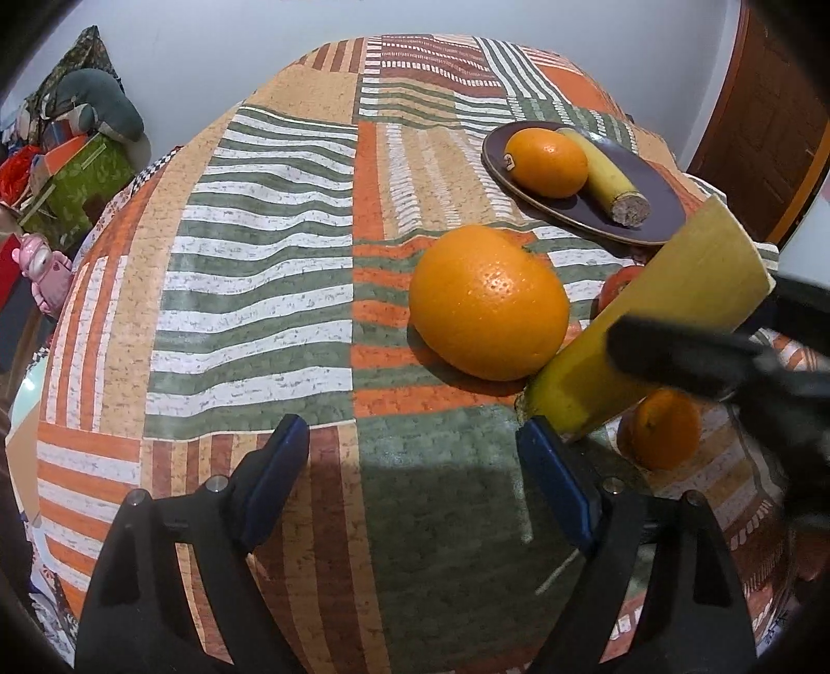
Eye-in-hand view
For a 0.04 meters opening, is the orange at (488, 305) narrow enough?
no
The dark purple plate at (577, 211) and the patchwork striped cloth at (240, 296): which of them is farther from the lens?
the dark purple plate
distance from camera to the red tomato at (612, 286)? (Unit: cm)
13.5 centimeters
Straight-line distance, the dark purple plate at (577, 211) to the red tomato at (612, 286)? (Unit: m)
0.096 meters
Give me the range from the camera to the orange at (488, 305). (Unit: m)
0.103 meters
